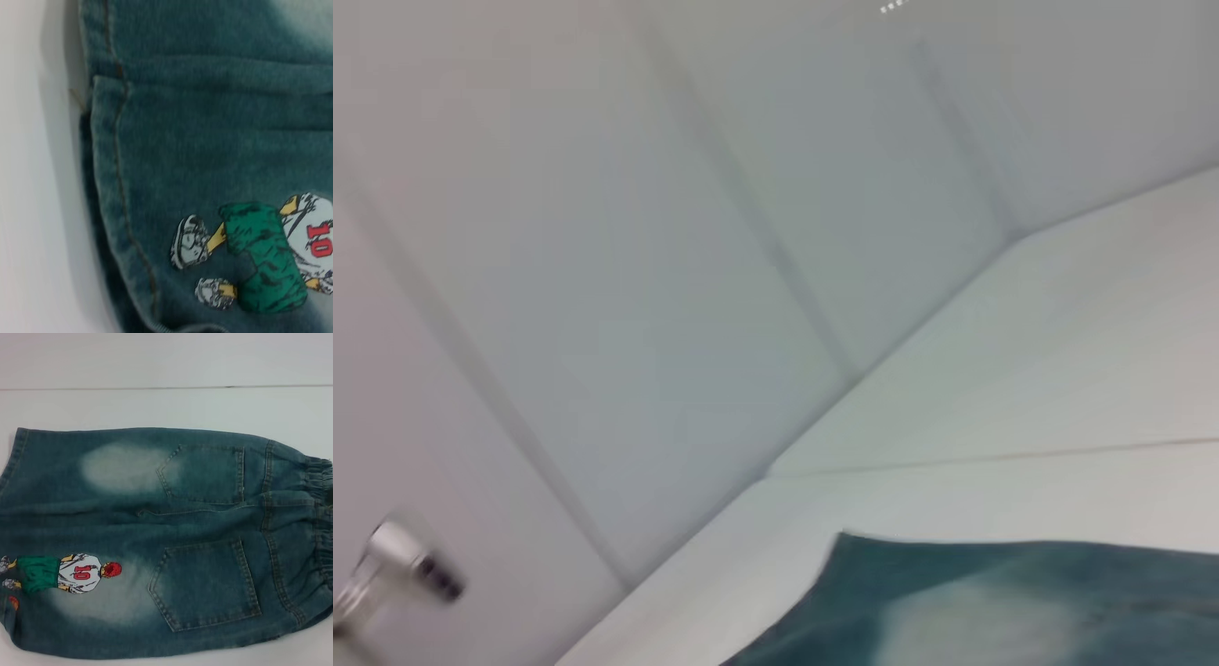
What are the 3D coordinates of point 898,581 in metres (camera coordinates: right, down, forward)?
(0.080, 0.172, 0.586)

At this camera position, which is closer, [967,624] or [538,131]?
[967,624]

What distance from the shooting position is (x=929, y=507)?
2.194 ft

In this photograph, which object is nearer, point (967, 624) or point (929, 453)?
point (967, 624)

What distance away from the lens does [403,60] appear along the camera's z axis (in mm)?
859

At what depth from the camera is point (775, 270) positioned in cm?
105.2

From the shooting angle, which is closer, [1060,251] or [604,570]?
[604,570]

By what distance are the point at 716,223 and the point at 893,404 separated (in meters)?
0.302

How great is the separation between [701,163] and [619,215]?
12.7 centimetres

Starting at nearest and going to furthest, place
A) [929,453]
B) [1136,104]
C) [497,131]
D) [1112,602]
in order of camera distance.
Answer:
[1112,602], [929,453], [497,131], [1136,104]

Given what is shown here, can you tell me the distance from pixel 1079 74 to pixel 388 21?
2.641 ft

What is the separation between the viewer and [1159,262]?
86.4cm

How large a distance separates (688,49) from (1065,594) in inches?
30.99

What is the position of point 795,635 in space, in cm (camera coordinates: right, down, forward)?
(0.9, 21.6, 61.0)

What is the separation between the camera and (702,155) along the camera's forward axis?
1.015 metres

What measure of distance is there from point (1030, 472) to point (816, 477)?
0.309 m

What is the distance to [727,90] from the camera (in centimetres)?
104.2

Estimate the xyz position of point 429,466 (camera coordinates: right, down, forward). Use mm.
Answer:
(-351, 130, 837)

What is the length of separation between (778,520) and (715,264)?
32.7 centimetres

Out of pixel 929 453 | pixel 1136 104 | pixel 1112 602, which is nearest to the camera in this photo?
pixel 1112 602

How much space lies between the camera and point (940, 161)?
121.0 centimetres

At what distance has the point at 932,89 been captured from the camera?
3.933ft

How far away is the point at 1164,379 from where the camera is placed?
24.97 inches
